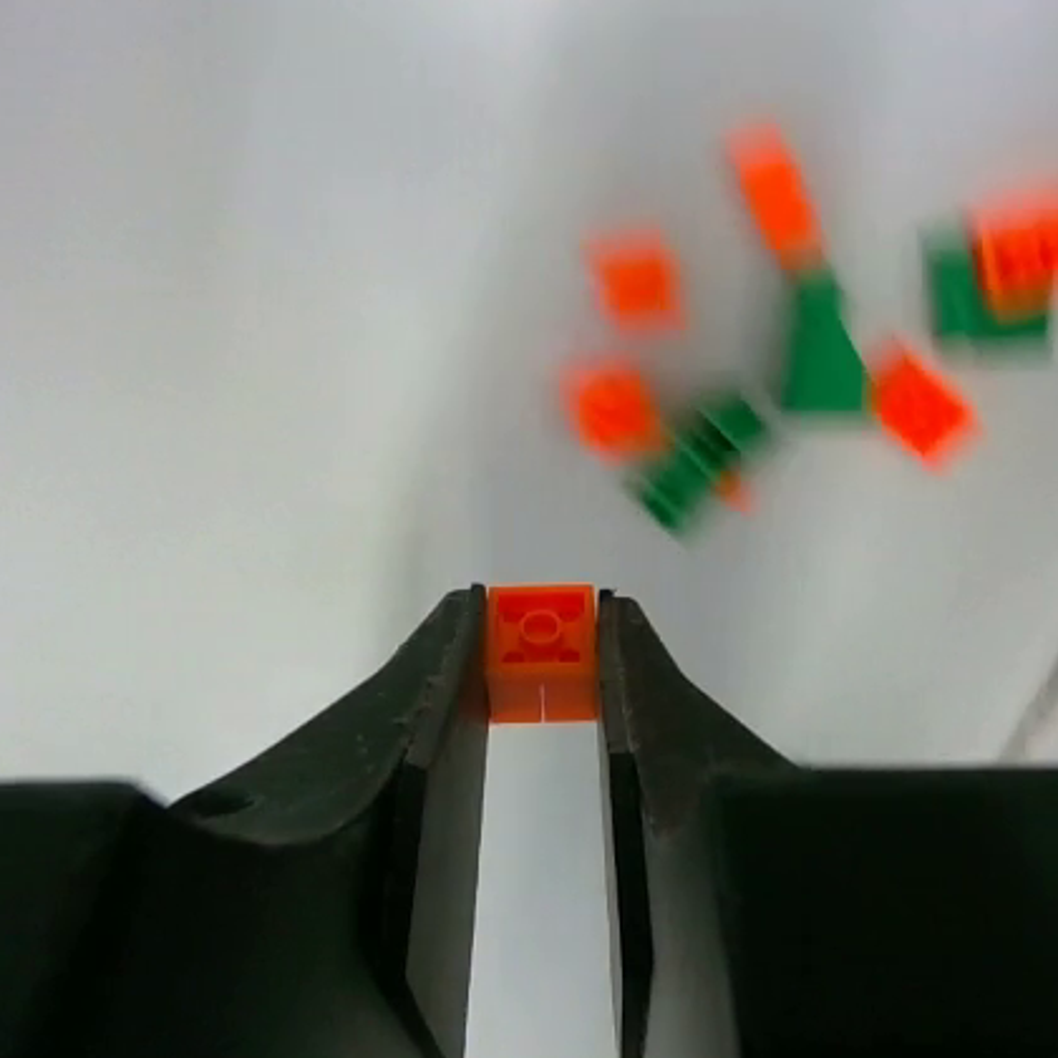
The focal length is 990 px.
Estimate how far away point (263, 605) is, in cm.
25.5
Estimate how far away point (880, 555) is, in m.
0.246
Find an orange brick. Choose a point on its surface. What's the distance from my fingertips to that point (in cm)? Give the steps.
Where the fingertips would meet: pixel (543, 615), depth ~ 14.9 cm
Orange brick: pixel (542, 628), depth ~ 14.4 cm
Ahead = object depth - fingertip depth = 14.4 - 14.9 = -0.5 cm
Right of the fingertips ~ 0.0 cm
Down from the fingertips ~ 0.1 cm
Distance = sqrt(ahead**2 + right**2 + down**2) = sqrt((-0.5)**2 + 0.0**2 + 0.1**2) = 0.5 cm
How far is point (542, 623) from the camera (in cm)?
14.4
